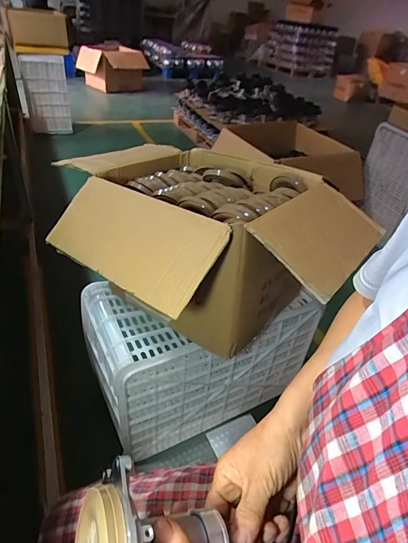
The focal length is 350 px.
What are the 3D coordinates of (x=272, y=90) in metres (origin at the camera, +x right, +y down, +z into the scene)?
(0.511, -1.361, 2.587)

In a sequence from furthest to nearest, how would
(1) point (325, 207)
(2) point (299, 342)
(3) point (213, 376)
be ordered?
(2) point (299, 342)
(3) point (213, 376)
(1) point (325, 207)

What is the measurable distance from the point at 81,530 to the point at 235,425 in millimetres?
896

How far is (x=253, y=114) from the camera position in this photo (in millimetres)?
2373

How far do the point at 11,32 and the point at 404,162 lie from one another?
2.145m

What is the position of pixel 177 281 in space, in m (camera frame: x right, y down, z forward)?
(-0.044, 0.017, 0.564)

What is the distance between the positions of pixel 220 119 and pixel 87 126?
100.7 centimetres

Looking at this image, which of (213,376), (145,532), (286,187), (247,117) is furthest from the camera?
(247,117)

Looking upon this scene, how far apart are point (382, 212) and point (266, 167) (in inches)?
52.00

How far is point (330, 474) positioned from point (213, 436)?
0.947 meters

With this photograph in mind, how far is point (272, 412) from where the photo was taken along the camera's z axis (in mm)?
356

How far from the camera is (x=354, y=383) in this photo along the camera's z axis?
8.44 inches

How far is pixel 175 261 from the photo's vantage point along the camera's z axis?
58.3cm

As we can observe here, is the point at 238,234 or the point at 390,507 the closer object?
the point at 390,507

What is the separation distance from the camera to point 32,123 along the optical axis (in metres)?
2.160

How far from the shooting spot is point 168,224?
61.8 cm

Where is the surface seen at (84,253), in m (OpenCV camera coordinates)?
(-0.227, -0.034, 0.655)

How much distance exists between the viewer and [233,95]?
2420 mm

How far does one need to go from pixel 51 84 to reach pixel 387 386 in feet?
8.221

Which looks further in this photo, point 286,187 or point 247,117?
point 247,117

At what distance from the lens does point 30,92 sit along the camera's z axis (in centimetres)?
208.6

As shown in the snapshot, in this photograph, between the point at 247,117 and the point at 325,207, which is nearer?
the point at 325,207

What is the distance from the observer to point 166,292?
1.840 feet
